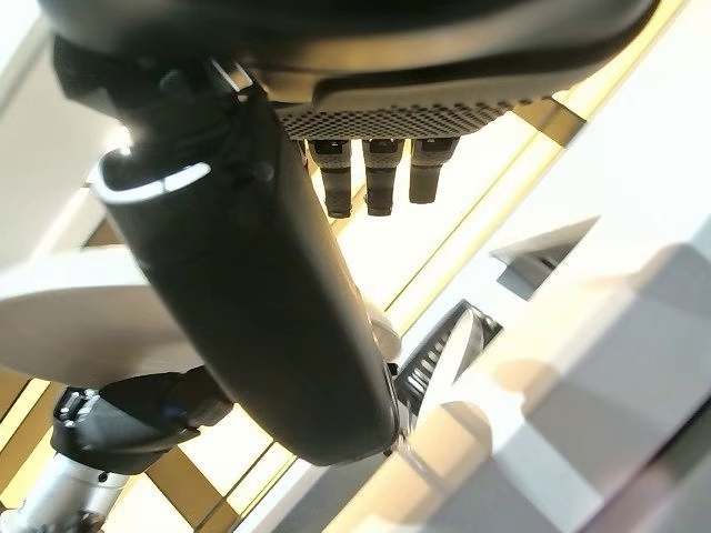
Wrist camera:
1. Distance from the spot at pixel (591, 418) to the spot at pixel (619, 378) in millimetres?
Approximately 19 millimeters.
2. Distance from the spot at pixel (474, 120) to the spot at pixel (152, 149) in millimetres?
Approximately 68 millimeters.
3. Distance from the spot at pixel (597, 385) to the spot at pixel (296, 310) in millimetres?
Approximately 131 millimeters.
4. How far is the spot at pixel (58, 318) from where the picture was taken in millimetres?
Approximately 189 millimeters.
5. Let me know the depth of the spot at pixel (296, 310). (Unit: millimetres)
Approximately 71 millimeters.
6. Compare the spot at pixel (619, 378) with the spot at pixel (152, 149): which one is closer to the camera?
The spot at pixel (152, 149).
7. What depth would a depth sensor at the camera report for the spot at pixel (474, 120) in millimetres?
Approximately 80 millimeters.
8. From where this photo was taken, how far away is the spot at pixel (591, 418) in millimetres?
Approximately 130 millimeters.
